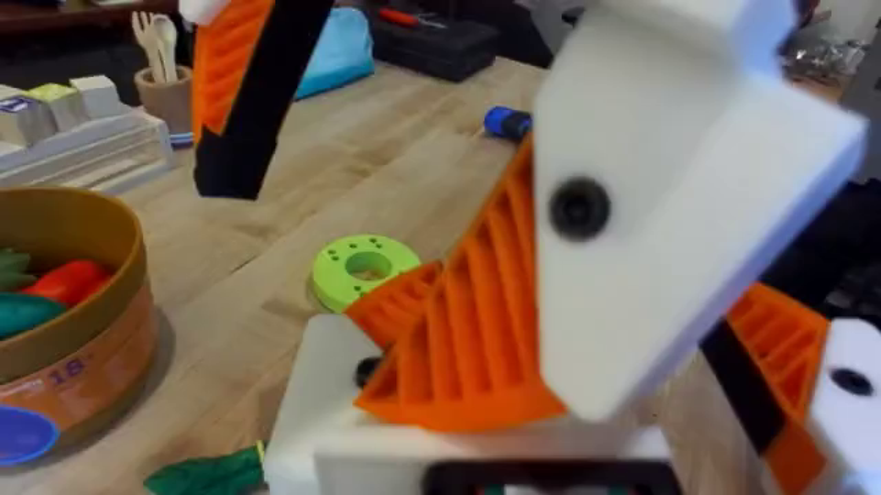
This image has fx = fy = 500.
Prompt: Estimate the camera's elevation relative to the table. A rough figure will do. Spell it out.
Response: two hundred eighty millimetres

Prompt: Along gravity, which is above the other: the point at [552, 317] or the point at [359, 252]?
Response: the point at [552, 317]

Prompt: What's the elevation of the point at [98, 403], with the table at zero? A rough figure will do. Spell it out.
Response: thirty millimetres

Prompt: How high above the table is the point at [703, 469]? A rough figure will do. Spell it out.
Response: zero millimetres

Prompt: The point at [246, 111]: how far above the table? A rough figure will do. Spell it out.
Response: two hundred fourteen millimetres

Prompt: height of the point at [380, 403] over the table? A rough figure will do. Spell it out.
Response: one hundred eighty-seven millimetres

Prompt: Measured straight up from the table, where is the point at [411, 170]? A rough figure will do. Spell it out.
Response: zero millimetres

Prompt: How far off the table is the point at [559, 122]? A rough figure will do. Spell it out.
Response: two hundred fifty-two millimetres

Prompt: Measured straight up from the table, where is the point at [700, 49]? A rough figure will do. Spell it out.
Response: two hundred sixty-six millimetres

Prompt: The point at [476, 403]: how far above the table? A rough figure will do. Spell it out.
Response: two hundred one millimetres

